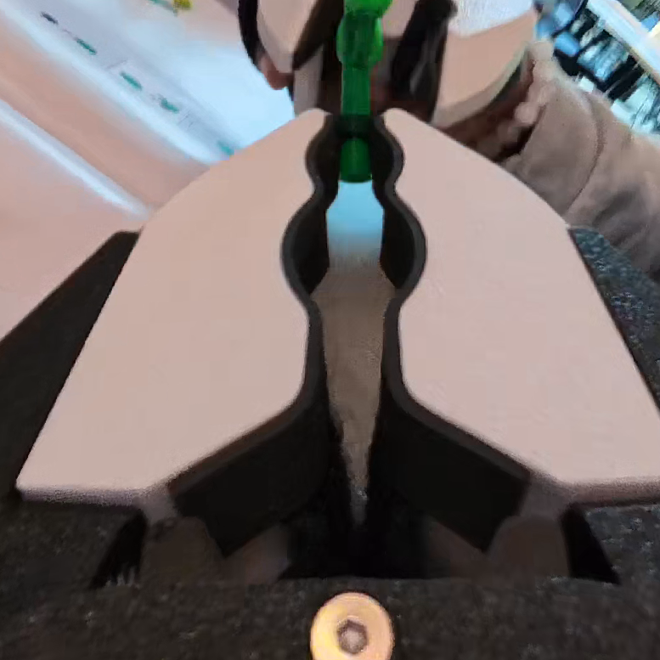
Input: distance camera the surface at x=307, y=2
(in cm)
Output: Seen from the camera, the surface at x=307, y=2 lies at a depth of 14.3cm.
Input: At what distance from the camera does the surface at x=283, y=320 appear, in cm?
Output: The range from the camera to the surface at x=283, y=320 is 8.3cm.
Input: The surface at x=624, y=376 — depth, in cm?
Output: In camera coordinates, the surface at x=624, y=376 has a depth of 7.6cm.
Input: Less than 80cm between the lens and the surface at x=212, y=26? True or false?
Output: True
Input: how far away is the surface at x=392, y=381 from the camera in this shot
(in cm)
Output: The surface at x=392, y=381 sits 7.7cm from the camera.
